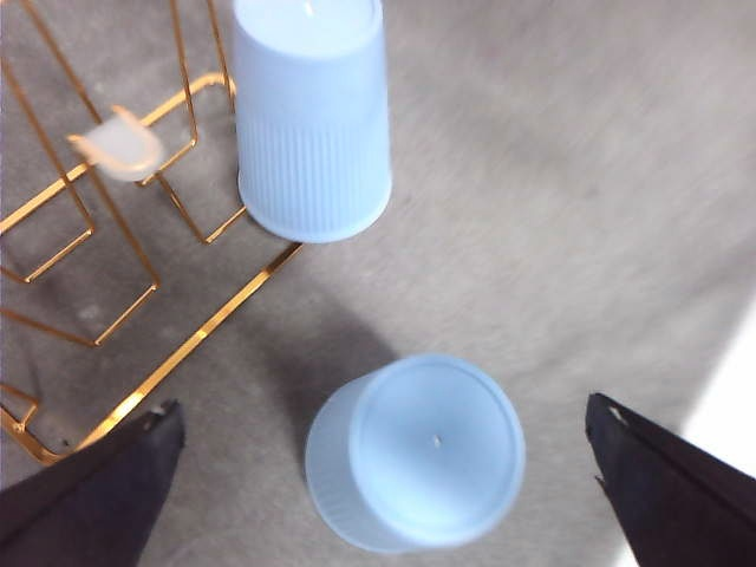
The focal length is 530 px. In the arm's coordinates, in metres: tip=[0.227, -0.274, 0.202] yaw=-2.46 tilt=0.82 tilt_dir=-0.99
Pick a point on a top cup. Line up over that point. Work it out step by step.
Top cup: pixel (308, 56)
Going straight down, the gripper lands at: (374, 447)
Error right in the image ≈ -0.027 m
Error up in the image ≈ 0.139 m
Image right, in the arm's axes = (cos(yaw), sin(yaw)) = (cos(-2.46), sin(-2.46)) = (-0.777, -0.630)
Image up, in the arm's axes = (-sin(yaw), cos(yaw)) = (0.630, -0.777)
Move = error right × image right + error up × image up = -0.027 × (-0.777, -0.630) + 0.139 × (0.630, -0.777) = (0.109, -0.091) m
New position = tip + move = (0.227, -0.274) + (0.109, -0.091) = (0.336, -0.365) m
Distance to move = √(0.109² + (-0.091)²) = 0.142 m
Lined up already (within 0.02 m)? 0.142 ≥ 0.02, so no
